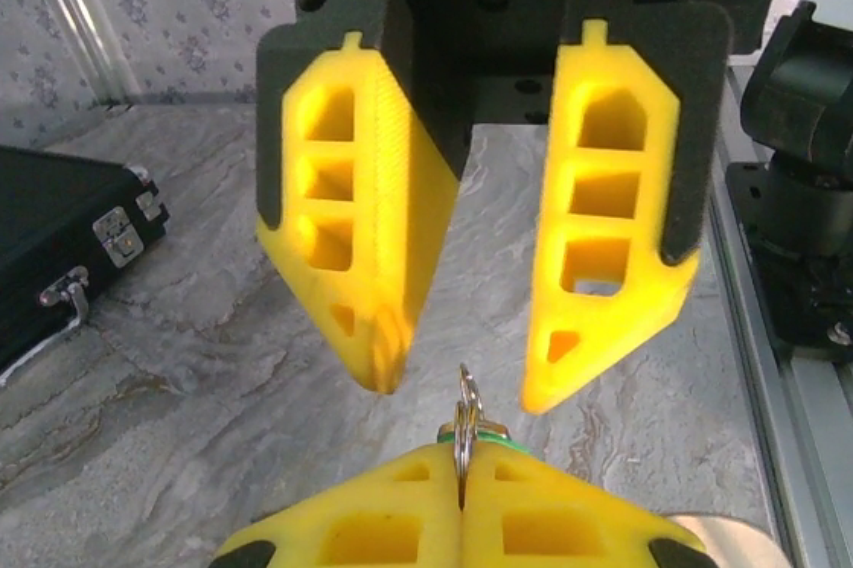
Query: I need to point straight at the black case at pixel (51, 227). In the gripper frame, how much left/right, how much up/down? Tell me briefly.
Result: Shift 273 millimeters to the left and 83 millimeters down.
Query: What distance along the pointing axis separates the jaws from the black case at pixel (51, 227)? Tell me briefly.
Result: The black case is 296 millimeters ahead.
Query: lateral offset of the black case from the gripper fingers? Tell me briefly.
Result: 273 millimeters to the left.
